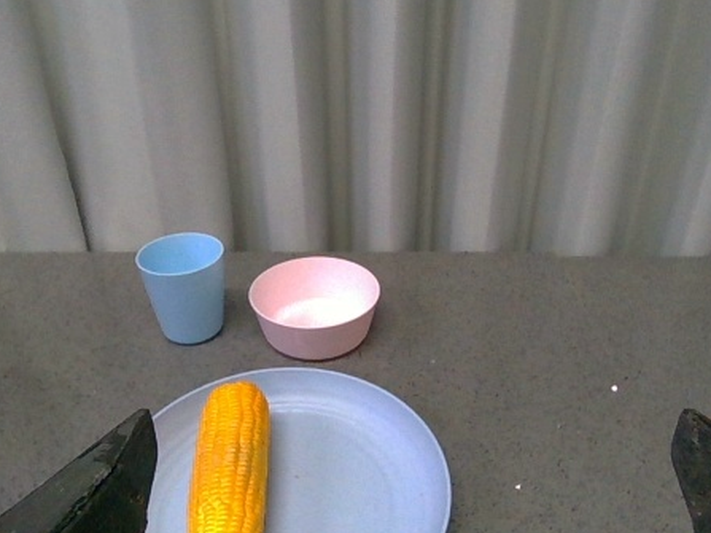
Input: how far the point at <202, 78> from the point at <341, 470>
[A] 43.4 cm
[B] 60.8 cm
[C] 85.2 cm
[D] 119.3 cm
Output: [A]
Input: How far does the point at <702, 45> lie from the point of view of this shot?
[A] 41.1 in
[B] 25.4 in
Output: [B]
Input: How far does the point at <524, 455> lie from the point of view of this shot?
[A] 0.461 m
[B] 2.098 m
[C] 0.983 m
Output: [A]
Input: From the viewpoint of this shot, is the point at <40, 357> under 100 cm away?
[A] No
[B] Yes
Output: [B]
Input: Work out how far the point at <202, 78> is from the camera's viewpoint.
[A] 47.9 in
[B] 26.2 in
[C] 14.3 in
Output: [B]
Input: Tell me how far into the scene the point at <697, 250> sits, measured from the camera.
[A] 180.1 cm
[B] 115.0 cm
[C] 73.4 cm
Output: [C]
